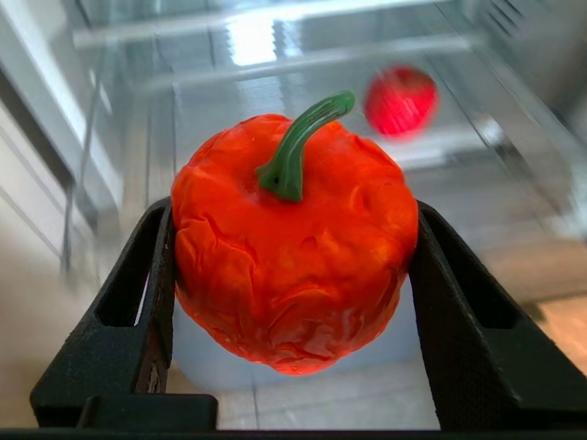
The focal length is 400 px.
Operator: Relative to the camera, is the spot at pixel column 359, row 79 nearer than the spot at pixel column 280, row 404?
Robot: Yes.
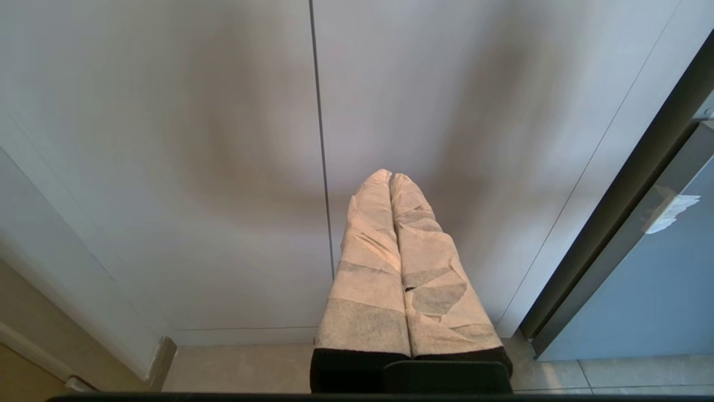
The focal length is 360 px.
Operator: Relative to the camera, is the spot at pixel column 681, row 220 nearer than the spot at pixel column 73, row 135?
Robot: No.
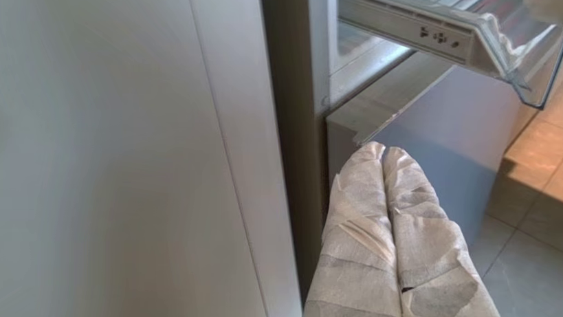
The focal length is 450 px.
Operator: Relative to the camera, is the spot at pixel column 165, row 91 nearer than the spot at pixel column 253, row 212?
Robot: Yes.
